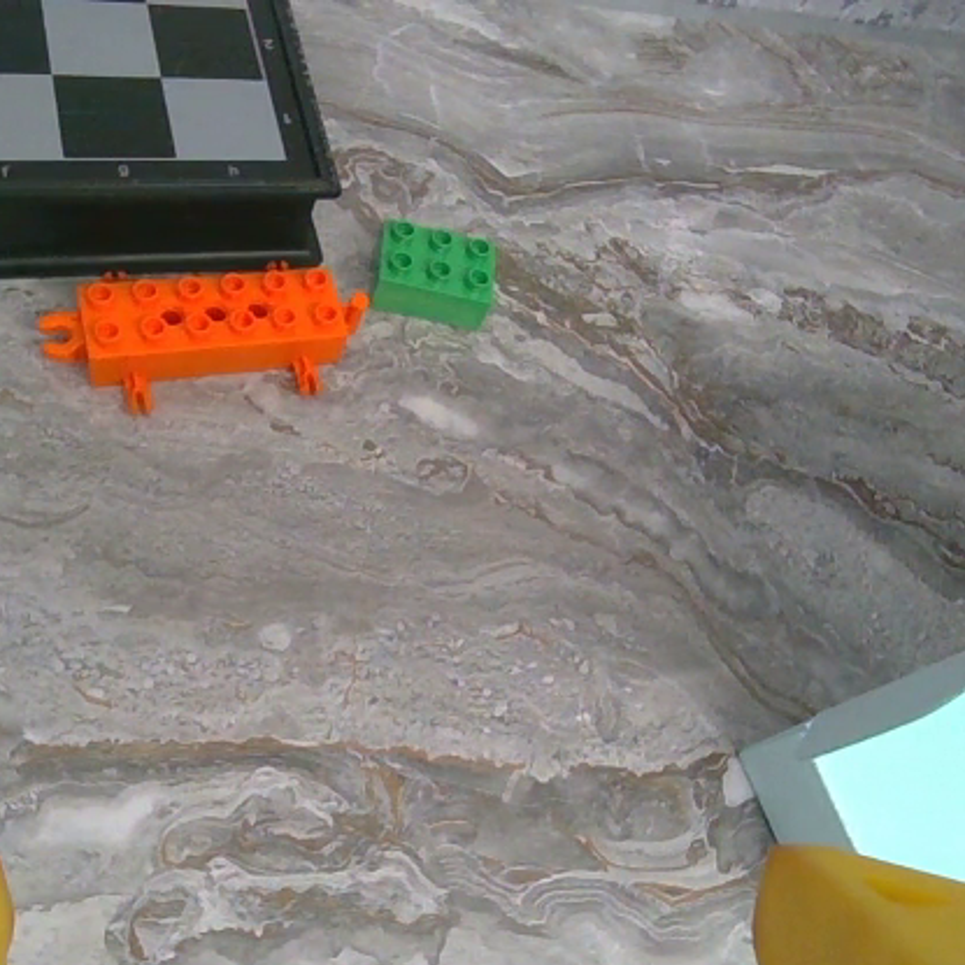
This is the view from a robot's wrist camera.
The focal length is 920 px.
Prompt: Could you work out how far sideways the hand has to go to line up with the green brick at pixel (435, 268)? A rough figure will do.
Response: Right: 23mm.

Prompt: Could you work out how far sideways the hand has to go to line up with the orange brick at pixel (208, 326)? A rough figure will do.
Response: Left: 62mm.

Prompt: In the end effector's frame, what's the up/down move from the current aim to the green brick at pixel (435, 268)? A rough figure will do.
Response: Up: 19mm.

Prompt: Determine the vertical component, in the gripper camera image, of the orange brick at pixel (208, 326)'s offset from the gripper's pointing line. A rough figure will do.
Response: Up: 5mm.

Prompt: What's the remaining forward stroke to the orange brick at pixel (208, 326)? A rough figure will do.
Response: 267mm.

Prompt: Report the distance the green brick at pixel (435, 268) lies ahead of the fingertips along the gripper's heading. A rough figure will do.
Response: 315mm.

